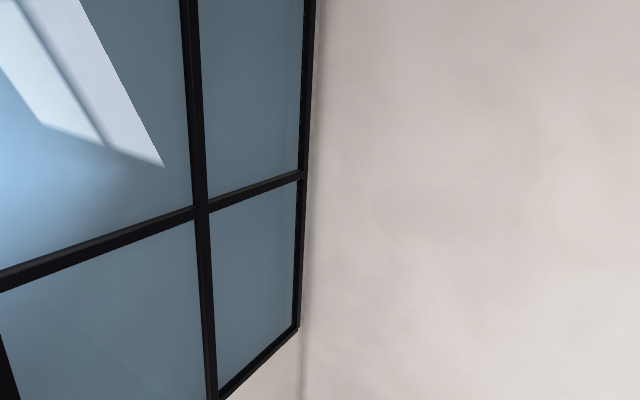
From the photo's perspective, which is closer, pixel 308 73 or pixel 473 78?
pixel 473 78

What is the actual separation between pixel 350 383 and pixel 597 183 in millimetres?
1183

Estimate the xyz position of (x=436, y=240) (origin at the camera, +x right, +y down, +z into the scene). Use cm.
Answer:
(37.2, 12.9, 115.9)

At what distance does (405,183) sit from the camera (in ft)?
3.820

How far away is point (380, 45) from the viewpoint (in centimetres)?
108.9

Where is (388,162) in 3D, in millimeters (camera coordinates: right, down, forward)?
(222, -121, 1176)

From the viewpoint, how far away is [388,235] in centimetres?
124.9

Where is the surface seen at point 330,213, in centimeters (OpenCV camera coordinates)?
(3.9, 5.0, 135.8)

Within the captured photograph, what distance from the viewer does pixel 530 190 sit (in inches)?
38.42

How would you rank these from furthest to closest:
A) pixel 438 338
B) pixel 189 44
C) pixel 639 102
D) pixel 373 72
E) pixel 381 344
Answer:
pixel 381 344 → pixel 438 338 → pixel 373 72 → pixel 639 102 → pixel 189 44

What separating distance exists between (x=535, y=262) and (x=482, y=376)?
45.2 centimetres

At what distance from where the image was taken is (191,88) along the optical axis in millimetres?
745

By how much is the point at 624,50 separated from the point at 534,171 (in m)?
0.317

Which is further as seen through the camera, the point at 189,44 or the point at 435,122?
the point at 435,122

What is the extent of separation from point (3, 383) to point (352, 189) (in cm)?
99.0

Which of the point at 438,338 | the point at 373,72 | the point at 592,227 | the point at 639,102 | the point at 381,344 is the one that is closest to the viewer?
the point at 639,102

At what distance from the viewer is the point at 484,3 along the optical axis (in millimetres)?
919

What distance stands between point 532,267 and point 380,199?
0.484 m

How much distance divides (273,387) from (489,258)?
101.7 cm

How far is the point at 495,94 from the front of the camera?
3.149 feet

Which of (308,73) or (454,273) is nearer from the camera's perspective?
(308,73)

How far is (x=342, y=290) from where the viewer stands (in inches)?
56.20

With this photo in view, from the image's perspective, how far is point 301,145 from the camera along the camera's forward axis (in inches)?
45.08
